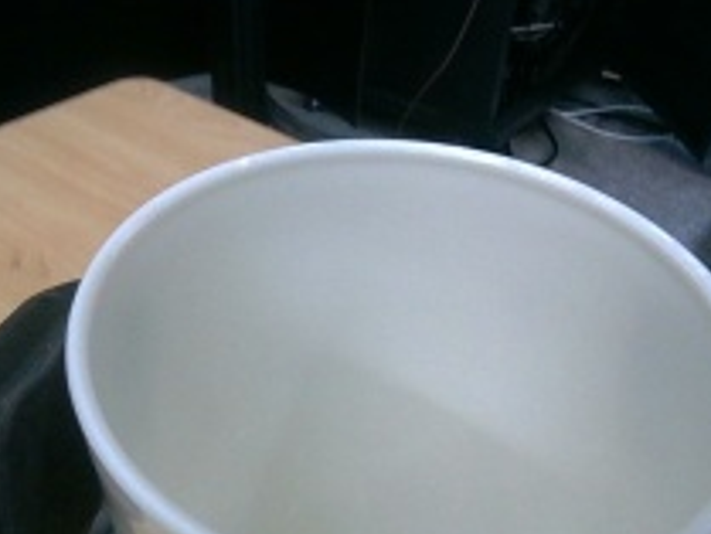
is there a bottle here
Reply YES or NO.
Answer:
NO
